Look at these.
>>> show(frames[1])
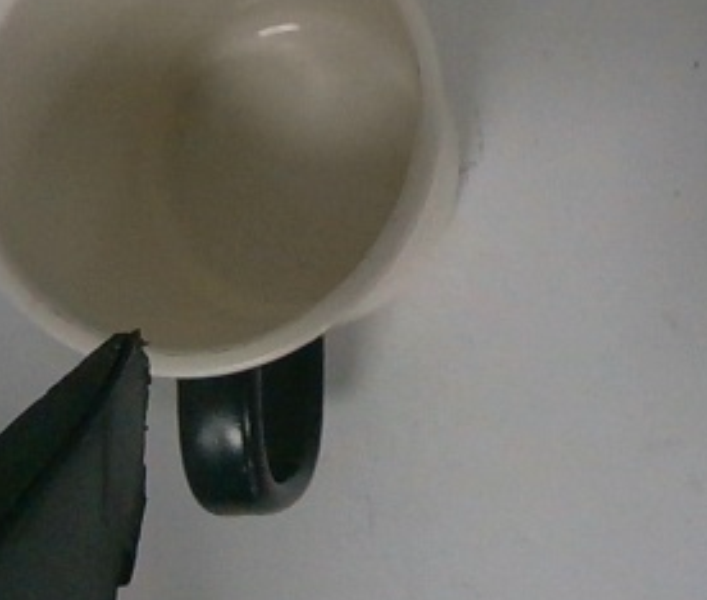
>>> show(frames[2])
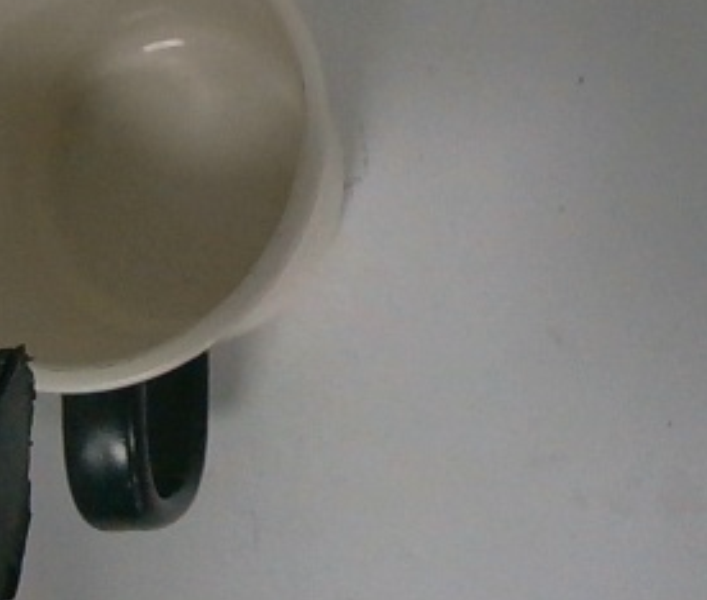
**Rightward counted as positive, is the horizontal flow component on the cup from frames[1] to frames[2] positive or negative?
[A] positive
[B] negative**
[B] negative

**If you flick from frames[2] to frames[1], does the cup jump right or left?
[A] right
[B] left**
[A] right

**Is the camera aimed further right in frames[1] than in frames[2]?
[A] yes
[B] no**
[B] no

